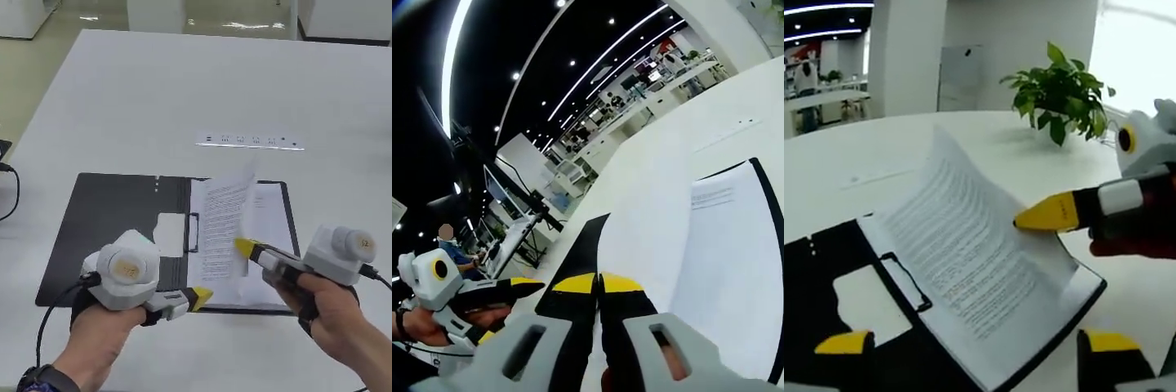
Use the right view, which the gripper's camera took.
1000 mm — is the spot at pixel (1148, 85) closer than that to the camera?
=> Nope
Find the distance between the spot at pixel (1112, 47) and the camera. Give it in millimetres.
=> Roughly 1825 mm
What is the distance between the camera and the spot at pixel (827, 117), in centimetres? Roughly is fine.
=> Roughly 393 cm
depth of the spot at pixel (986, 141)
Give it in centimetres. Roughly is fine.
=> Roughly 78 cm
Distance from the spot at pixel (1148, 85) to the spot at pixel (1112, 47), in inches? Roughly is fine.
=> Roughly 21 in
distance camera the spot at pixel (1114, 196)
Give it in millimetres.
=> Roughly 151 mm
